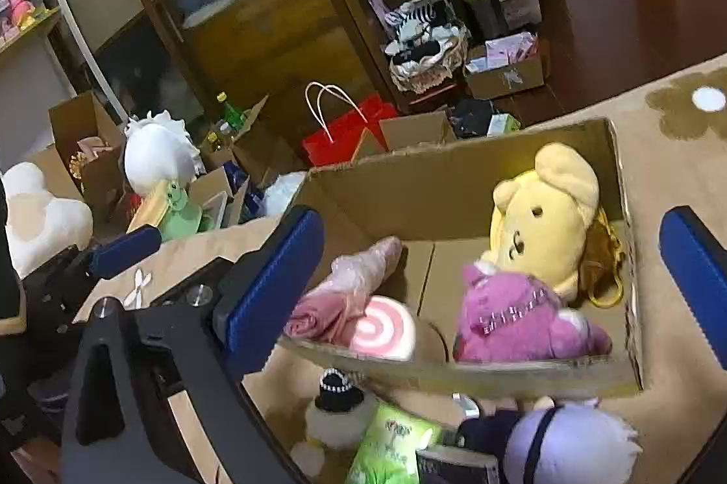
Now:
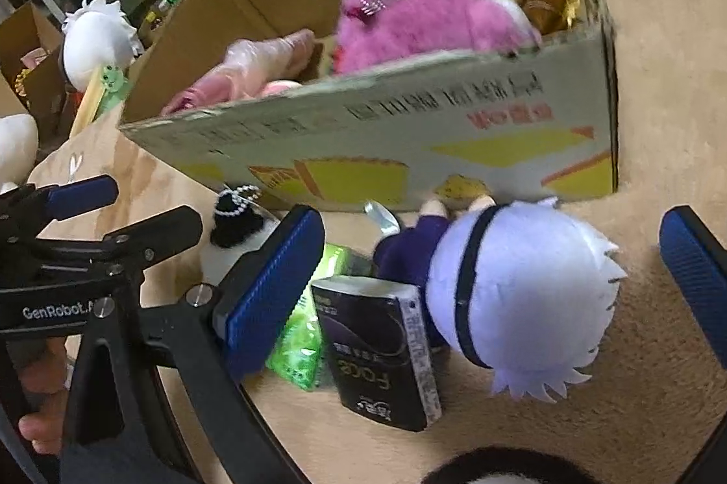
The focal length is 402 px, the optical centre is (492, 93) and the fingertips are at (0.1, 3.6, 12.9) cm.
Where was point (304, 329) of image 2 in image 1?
[404, 478]
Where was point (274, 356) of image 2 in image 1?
out of view
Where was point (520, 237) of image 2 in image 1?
[571, 433]
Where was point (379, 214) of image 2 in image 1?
[464, 401]
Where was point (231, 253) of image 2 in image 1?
[339, 419]
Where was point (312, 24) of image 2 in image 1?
[397, 231]
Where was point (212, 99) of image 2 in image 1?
[330, 315]
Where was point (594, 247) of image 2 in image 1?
[622, 437]
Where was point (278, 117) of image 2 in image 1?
[413, 366]
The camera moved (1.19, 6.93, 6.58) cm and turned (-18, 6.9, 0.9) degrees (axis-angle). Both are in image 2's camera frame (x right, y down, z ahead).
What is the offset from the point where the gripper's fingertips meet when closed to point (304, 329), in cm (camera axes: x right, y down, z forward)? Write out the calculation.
Match in image 1: (404, 478)
Lens distortion: too large to triangulate
Depth ~ 14.0 cm
Right of the camera ~ -8.3 cm
Down from the camera ~ 10.4 cm
From the fingertips = (right, down, depth) - fingertips = (-8.3, 10.4, 14.0) - (0.1, 3.6, 12.9) = (-8.4, 6.8, 1.1) cm
Between the fingers? no
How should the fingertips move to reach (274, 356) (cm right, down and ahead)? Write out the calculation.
Match in image 1: out of view, so can't triangulate
Depth ~ 13.4 cm
Right of the camera ~ -10.0 cm
Down from the camera ~ 12.0 cm
From the fingertips = (right, down, depth) - fingertips = (-10.0, 12.0, 13.4) - (0.1, 3.6, 12.9) = (-10.1, 8.4, 0.5) cm
Between the fingers? no
